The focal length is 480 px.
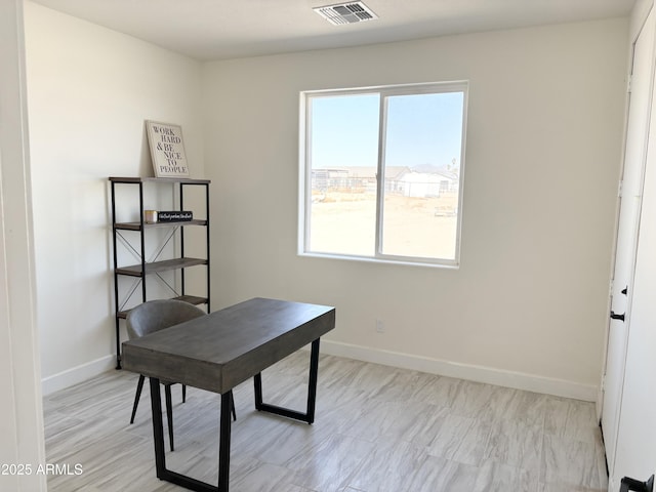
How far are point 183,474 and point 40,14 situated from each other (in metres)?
3.08

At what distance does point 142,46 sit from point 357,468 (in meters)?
3.65

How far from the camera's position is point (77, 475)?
8.12ft

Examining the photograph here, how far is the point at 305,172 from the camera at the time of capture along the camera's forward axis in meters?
4.39

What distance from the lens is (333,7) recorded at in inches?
121

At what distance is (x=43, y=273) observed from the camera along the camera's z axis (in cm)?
335

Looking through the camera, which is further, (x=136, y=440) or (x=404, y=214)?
(x=404, y=214)

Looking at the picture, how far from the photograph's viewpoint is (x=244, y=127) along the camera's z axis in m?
4.49

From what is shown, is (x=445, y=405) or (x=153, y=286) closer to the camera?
(x=445, y=405)

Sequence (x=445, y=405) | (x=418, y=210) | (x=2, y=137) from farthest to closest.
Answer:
1. (x=418, y=210)
2. (x=445, y=405)
3. (x=2, y=137)

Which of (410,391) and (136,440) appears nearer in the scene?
(136,440)

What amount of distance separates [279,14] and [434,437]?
9.66ft

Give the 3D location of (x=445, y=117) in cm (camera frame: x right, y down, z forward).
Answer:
(94, -103, 381)

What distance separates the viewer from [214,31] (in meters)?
3.66

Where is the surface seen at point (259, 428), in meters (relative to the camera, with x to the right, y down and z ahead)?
(-0.43, 1.15, 2.99)

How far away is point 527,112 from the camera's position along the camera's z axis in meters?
3.44

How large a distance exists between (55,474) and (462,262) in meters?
2.98

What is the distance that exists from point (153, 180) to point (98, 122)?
58 centimetres

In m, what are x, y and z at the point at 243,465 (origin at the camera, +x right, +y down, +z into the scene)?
(-0.46, 1.19, 2.58)

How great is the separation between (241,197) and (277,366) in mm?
1630

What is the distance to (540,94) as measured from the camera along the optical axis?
3.40 meters

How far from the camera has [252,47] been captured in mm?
4090

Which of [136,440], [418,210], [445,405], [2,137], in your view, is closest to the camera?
[2,137]
